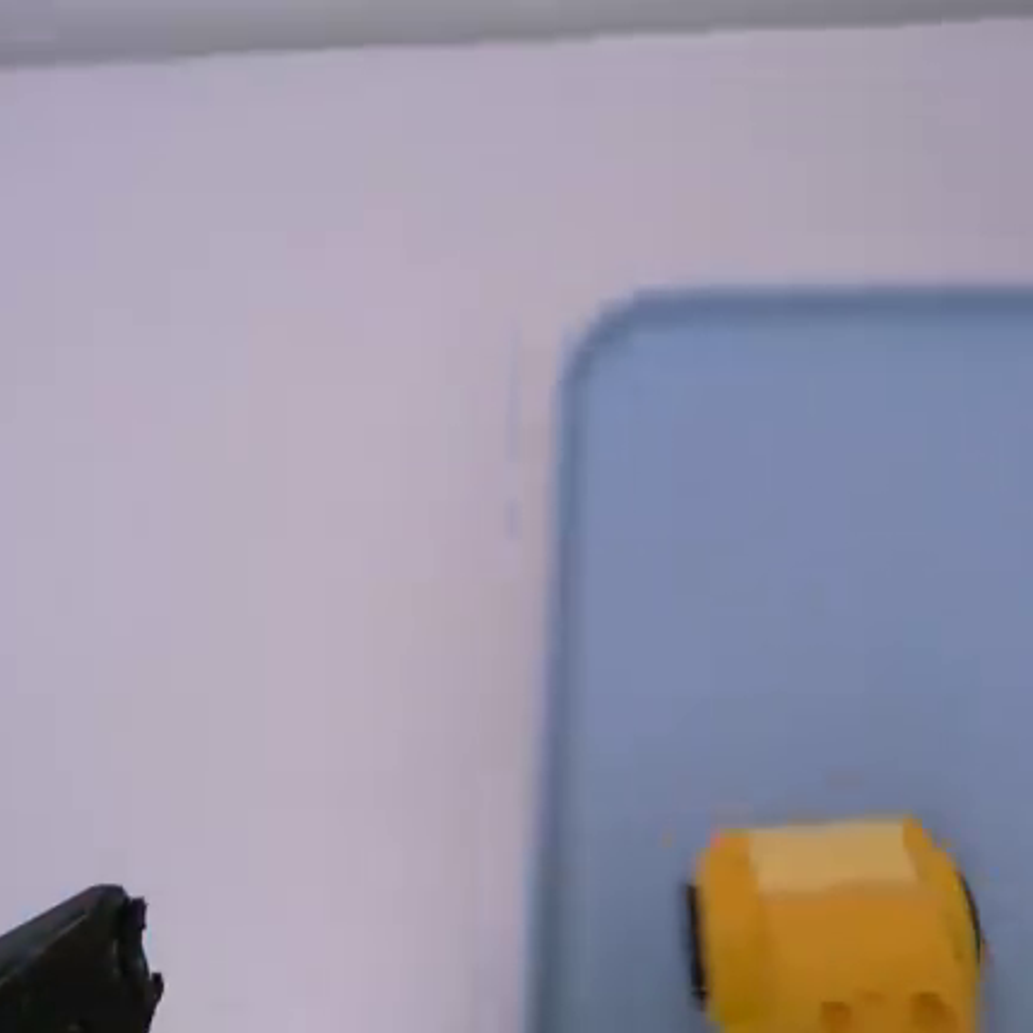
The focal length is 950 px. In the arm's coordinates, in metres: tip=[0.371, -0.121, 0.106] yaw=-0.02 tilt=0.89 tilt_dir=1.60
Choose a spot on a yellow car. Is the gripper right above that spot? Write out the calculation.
Yellow car: pixel (831, 933)
Going straight down, the gripper lands at: (647, 991)
Error right in the image ≈ 0.037 m
Error up in the image ≈ 0.008 m
Image right, in the arm's axes = (cos(yaw), sin(yaw)) = (cos(-0.02), sin(-0.02)) = (1.000, -0.020)
Image up, in the arm's axes = (-sin(yaw), cos(yaw)) = (0.020, 1.000)
Move = error right × image right + error up × image up = 0.037 × (1.000, -0.020) + 0.008 × (0.020, 1.000) = (0.037, 0.007) m
Goal = tip + move = (0.371, -0.121) + (0.037, 0.007) = (0.408, -0.114) m
Distance to move = √(0.037² + 0.007²) = 0.038 m
Lined up (within 0.02 m)? 0.038 ≥ 0.02, so no
